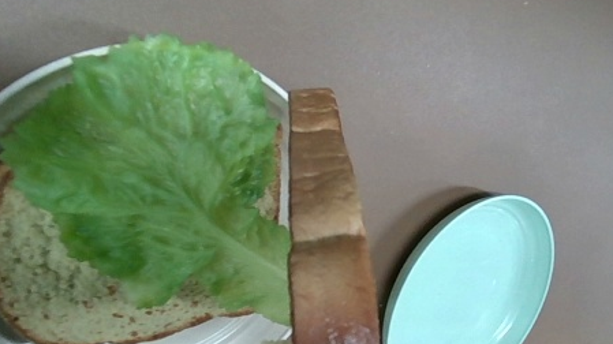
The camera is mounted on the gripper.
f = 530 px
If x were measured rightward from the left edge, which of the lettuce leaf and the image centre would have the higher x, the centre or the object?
The centre.

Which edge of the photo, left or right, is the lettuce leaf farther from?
Right.

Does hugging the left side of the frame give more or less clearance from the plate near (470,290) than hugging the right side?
More.

